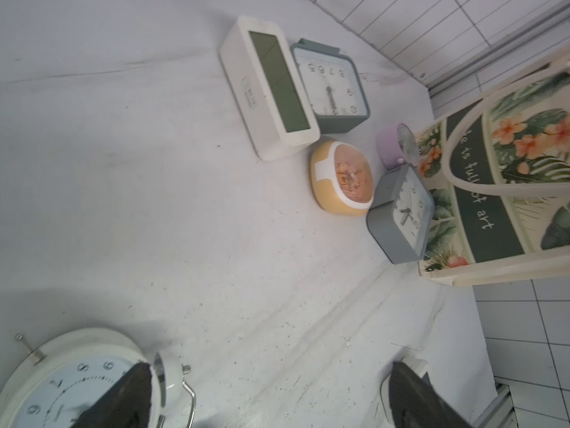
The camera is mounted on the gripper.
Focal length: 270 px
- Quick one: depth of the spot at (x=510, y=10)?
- 60.4 cm
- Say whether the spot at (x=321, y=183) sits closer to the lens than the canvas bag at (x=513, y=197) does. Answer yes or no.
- Yes
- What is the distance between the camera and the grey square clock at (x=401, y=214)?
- 43.0 cm
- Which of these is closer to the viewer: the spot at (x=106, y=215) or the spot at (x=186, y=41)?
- The spot at (x=106, y=215)
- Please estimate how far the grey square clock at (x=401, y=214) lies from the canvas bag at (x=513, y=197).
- 14.7 cm
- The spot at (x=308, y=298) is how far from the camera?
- 31.7 cm
